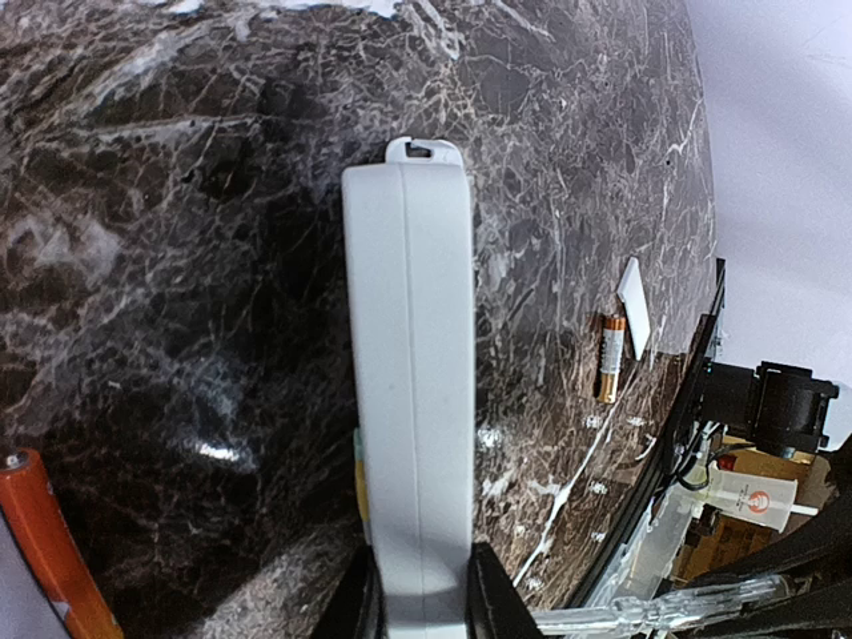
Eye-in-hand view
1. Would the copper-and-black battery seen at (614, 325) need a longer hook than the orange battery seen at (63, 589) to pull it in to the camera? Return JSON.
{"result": "yes"}
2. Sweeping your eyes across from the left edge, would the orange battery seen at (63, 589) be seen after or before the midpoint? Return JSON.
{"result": "before"}
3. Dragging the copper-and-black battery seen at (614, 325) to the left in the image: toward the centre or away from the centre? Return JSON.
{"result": "toward the centre"}
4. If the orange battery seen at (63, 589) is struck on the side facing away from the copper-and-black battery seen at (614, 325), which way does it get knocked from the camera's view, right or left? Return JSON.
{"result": "right"}
